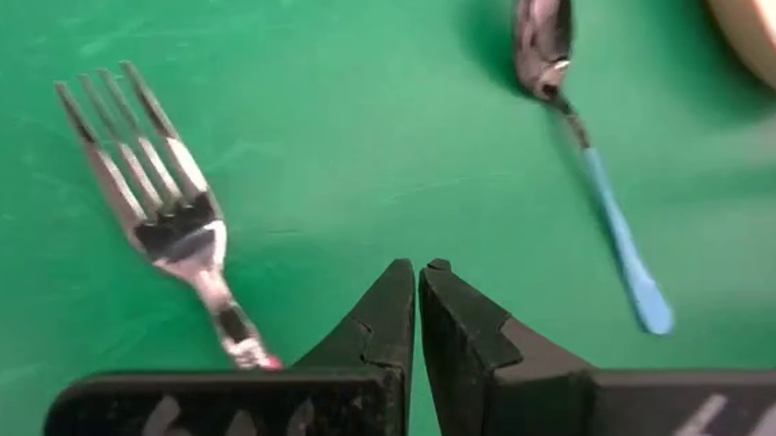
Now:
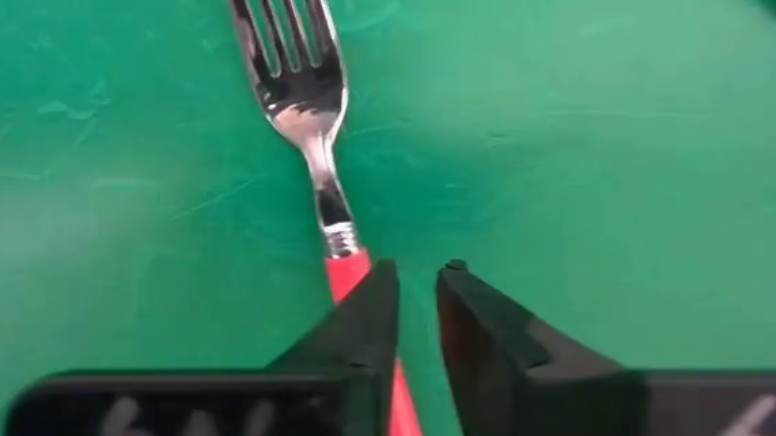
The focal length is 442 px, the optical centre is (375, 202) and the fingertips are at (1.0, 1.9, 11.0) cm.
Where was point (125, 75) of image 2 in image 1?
out of view
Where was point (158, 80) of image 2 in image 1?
[25, 259]
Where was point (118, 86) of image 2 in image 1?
out of view
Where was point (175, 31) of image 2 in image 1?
[39, 209]
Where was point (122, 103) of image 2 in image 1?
out of view
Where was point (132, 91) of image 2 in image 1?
out of view
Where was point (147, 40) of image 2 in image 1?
[5, 223]
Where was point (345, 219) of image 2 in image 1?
[250, 334]
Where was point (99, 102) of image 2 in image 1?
out of view
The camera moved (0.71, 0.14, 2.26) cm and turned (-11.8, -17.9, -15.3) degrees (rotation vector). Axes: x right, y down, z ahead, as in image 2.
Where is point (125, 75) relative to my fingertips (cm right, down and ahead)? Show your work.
Same point in image 1: out of view, so can't triangulate
Depth by eye ≈ 12.1 cm
Right of the camera = (x - centre x) · depth / focal length = (125 - 375) · 12.1 / 442 = -6.8 cm
Down from the camera = (y - centre y) · depth / focal length = (75 - 202) · 12.1 / 442 = -3.5 cm
Offset = (right, down, depth) - fingertips = (-6.8, -3.5, 12.1) - (1.0, 1.9, 11.0) = (-7.8, -5.4, 1.1) cm
Between the fingers? no
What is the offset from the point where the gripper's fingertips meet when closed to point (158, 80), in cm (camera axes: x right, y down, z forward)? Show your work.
Same point in image 1: (25, 259)
Lens distortion: small
Without the rotation = (25, 259) rotated by (11.8, 17.9, 15.3) degrees = (215, 103)
Parallax in x = 215 - 158 = 57 px
Pixels from centre = 215 - 375 = -160 px
Depth = (focal length · move right - pixels from centre · move ahead) / parallax = (442 · 0.71 - (-160) · 2.26) / 57 = (313.82 - (-361.6)) / 57 = 675.42 / 57 = 11.8 cm
Right of the camera = (x - centre x) · depth / focal length = (158 - 375) · 11.8 / 442 = -5.8 cm
Down from the camera = (y - centre y) · depth / focal length = (80 - 202) · 11.8 / 442 = -3.3 cm
Offset = (right, down, depth) - fingertips = (-5.8, -3.3, 11.8) - (1.0, 1.9, 11.0) = (-6.8, -5.2, 0.8) cm
Between the fingers? no
